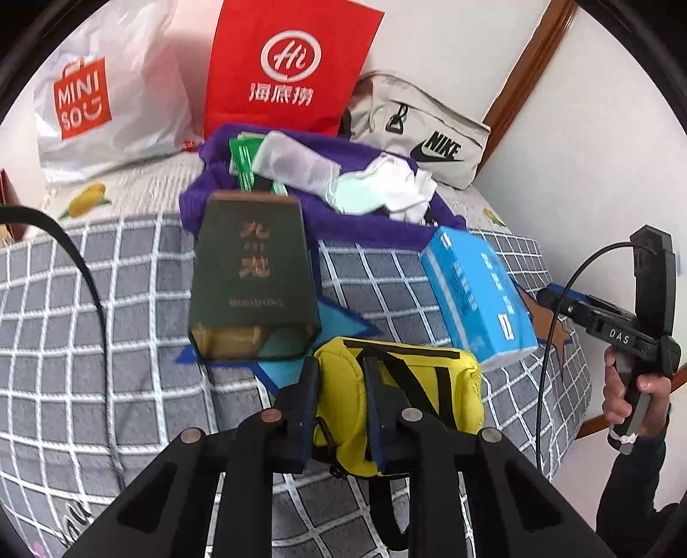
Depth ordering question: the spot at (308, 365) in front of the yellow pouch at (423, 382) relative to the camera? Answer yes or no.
Yes.

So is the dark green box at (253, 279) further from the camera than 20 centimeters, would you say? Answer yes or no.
No.

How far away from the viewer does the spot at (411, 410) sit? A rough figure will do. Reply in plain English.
The picture puts the spot at (411, 410) at a depth of 8 centimeters.

